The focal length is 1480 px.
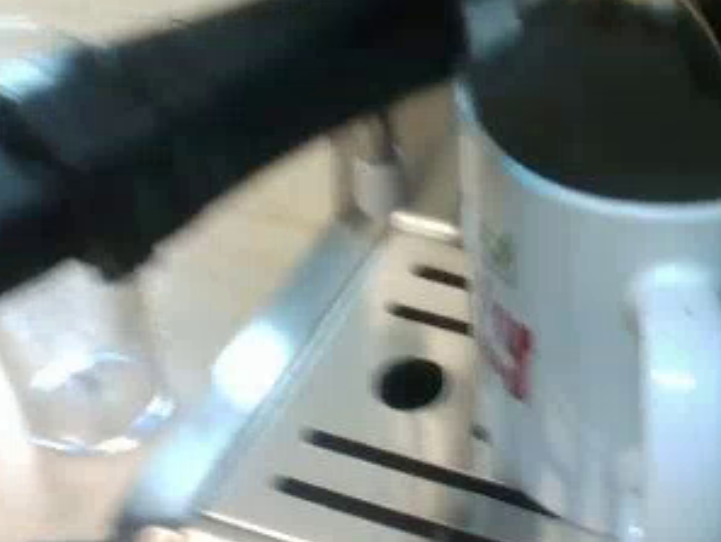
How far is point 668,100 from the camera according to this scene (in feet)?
0.936

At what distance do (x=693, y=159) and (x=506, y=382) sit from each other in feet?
0.234

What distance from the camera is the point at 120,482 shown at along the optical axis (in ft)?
1.409

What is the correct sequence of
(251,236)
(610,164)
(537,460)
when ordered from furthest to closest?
(251,236) → (537,460) → (610,164)

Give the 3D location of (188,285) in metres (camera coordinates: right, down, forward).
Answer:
(-0.055, 0.005, 0.486)

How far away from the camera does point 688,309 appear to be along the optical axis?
261 millimetres

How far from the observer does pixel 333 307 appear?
392 mm

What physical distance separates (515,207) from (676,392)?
51 mm

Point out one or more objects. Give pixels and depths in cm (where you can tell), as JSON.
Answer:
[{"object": "white mug", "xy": [654, 324], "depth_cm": 26.0}, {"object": "clear measuring glass", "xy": [86, 360]}]

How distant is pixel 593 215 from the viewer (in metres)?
0.269

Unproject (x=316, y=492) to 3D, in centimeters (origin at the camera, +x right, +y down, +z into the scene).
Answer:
(-1.0, 5.1, 34.7)

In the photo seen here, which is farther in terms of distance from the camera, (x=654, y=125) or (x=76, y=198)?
(x=654, y=125)

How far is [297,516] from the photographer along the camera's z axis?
34.3 centimetres

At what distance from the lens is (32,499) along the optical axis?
1.403 feet

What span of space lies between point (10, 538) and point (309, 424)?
4.12 inches

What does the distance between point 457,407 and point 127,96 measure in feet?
0.549

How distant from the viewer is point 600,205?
0.267 metres

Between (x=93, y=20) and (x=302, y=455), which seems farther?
(x=93, y=20)
